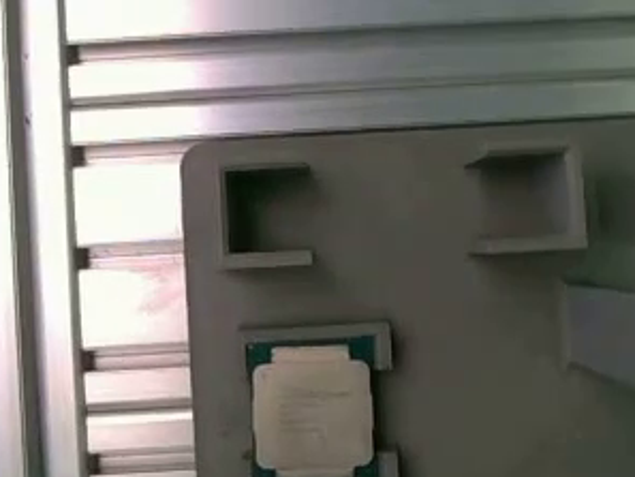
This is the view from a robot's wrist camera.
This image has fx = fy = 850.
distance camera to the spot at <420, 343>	32.7 centimeters.
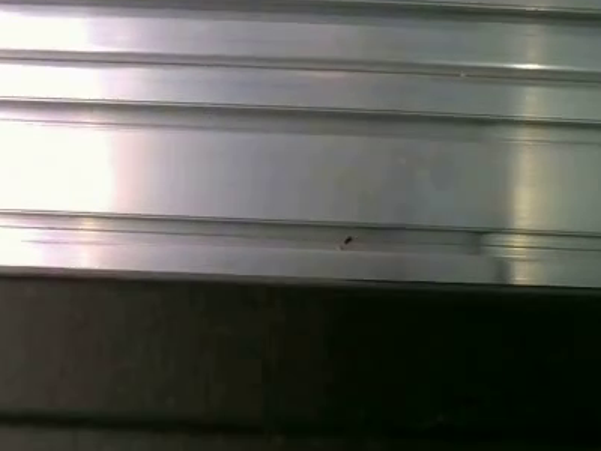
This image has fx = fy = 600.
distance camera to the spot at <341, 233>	21.4 centimeters.
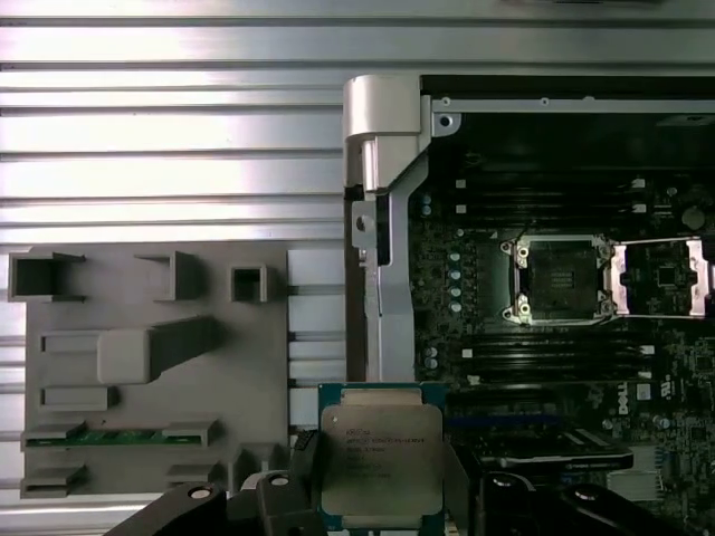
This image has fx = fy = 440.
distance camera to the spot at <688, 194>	37.5 centimeters.
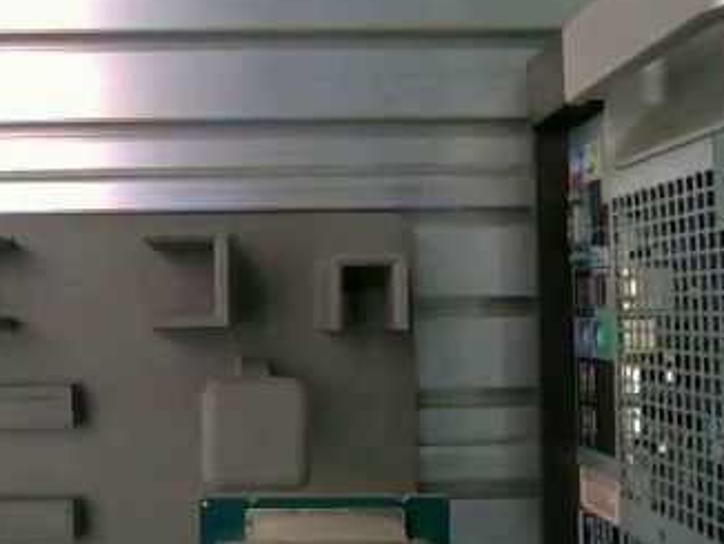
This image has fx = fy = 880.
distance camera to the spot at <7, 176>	37.1 centimeters.
